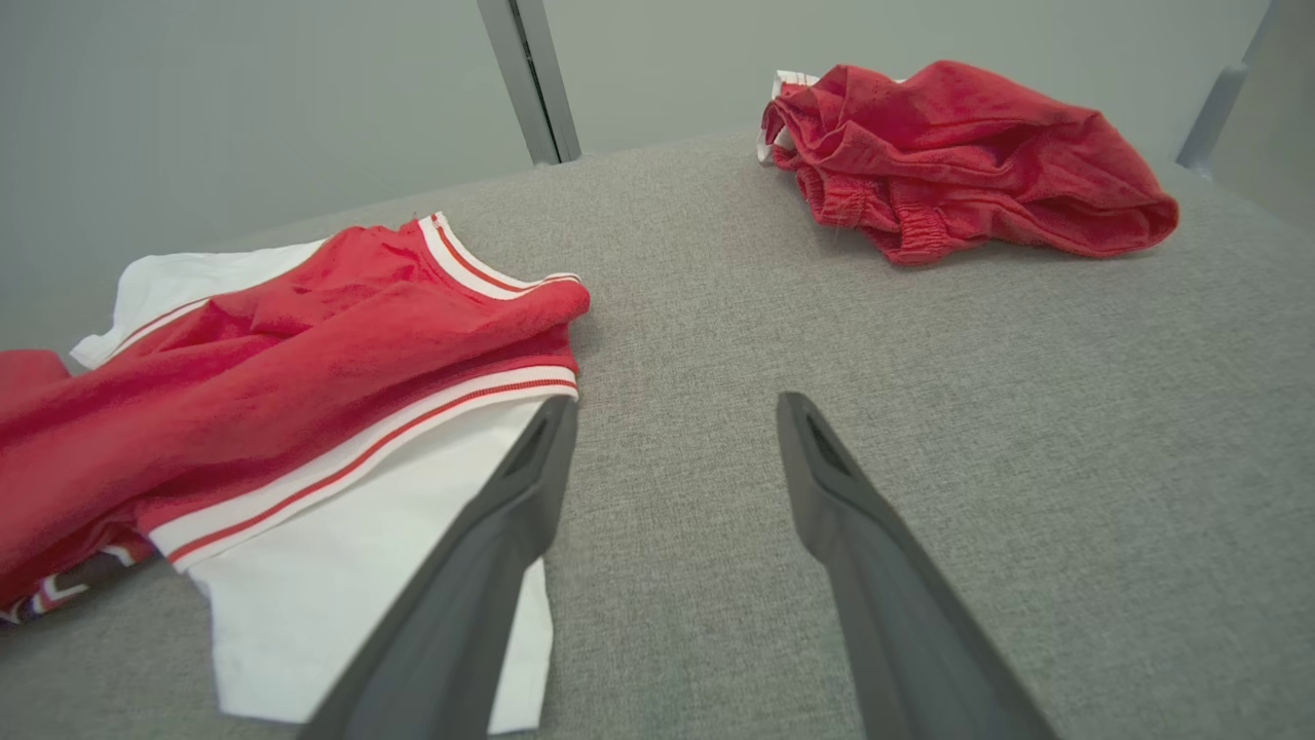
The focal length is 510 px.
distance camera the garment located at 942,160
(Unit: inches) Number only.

8.4

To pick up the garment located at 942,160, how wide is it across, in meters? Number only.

0.077

